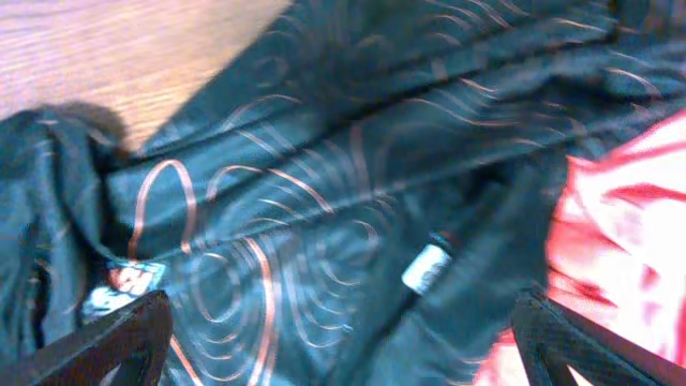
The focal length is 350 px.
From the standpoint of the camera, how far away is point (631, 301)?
254mm

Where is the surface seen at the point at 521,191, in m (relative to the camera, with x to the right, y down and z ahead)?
(0.140, 0.000, 0.267)

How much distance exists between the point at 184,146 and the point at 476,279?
0.800ft

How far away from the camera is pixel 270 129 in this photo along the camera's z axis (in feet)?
0.892

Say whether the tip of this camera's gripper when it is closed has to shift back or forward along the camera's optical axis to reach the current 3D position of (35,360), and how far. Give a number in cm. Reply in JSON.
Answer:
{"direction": "back", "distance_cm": 3.6}

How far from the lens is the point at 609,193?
265 millimetres

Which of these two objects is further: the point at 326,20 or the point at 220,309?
the point at 326,20

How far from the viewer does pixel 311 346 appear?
0.850ft

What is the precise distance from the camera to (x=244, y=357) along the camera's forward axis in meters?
0.256

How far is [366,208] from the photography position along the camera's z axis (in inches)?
10.47

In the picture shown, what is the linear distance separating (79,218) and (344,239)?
20.1cm

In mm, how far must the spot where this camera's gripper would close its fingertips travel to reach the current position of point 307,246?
173

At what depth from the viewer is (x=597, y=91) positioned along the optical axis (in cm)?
26.8

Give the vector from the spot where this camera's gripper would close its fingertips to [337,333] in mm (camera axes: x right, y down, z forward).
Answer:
(-2, 72, 166)

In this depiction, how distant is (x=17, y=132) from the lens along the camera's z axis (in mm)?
266

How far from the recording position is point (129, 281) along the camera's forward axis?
261mm

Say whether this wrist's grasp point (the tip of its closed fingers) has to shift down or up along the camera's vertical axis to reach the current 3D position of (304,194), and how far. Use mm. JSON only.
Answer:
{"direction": "up", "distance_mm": 32}

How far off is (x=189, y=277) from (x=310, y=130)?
0.479 ft

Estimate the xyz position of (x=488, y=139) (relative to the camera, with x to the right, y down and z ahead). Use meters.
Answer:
(0.113, -0.039, 0.263)

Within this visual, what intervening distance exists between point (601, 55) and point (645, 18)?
0.052 meters

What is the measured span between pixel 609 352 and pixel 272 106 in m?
0.253

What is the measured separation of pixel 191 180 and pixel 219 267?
0.070 meters

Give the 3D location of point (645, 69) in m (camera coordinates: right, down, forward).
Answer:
(0.239, -0.095, 0.269)

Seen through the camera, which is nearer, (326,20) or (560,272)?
(560,272)
